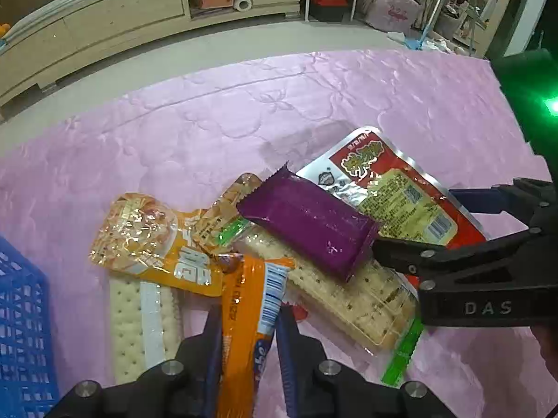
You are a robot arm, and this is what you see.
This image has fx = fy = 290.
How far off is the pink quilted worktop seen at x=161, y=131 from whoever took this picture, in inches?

9.3

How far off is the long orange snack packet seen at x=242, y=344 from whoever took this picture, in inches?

3.9

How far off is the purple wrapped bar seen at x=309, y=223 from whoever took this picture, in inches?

6.4

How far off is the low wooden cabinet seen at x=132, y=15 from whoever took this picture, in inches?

35.9

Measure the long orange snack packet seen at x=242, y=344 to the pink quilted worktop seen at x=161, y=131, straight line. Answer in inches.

8.2

